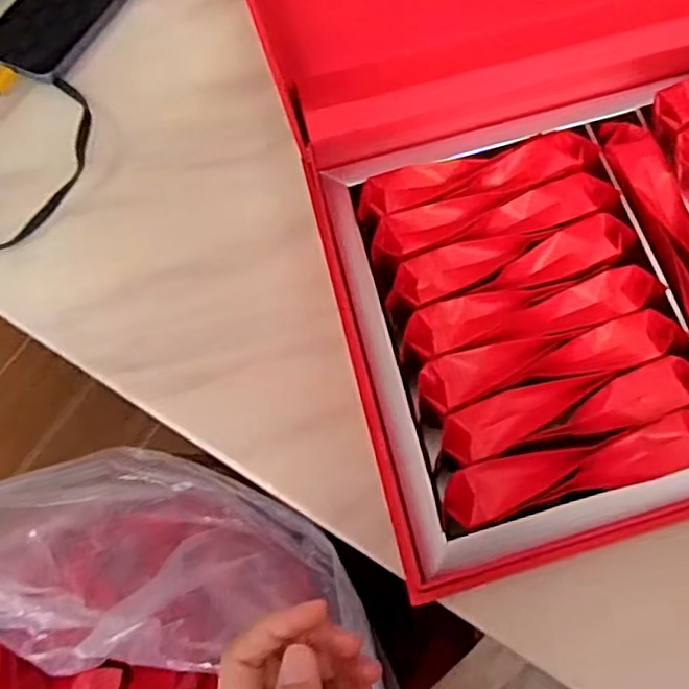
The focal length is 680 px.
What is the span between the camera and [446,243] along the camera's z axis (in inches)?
13.98

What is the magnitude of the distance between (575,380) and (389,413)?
3.60 inches

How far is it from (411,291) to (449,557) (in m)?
0.129

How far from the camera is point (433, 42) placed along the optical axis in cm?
38.5

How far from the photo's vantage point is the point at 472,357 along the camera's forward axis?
329 millimetres

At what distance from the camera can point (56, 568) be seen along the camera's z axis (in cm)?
42.1

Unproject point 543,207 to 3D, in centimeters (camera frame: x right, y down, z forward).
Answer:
(11.0, -7.5, 35.0)

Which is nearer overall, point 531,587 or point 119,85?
point 531,587

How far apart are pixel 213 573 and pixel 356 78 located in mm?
295

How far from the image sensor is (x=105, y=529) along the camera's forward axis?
43.6cm

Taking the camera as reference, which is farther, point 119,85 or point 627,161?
point 119,85

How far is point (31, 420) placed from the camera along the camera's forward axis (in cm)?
119.7

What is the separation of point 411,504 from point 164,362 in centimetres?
17.1

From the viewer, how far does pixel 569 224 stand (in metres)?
0.343

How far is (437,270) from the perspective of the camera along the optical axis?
34.9cm

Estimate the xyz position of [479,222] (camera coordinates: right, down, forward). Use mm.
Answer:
(76, -68, 357)

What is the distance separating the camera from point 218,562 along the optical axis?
0.428 m

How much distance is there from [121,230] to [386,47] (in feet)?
0.661

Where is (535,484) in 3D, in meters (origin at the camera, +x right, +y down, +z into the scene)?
(0.090, 0.062, 0.309)

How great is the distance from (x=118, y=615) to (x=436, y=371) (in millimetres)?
214
